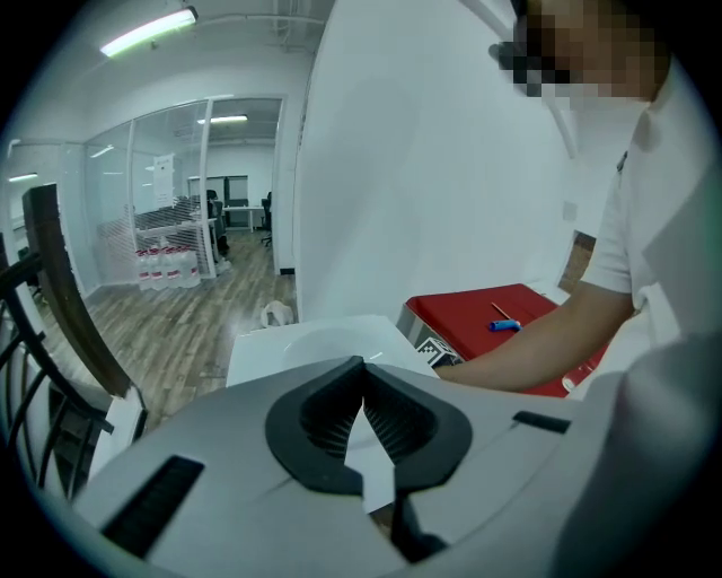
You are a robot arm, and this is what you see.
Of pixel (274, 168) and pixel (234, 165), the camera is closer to pixel (274, 168).
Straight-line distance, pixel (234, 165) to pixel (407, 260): 595.1 centimeters.
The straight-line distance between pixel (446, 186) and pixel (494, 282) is 75.3 centimeters.
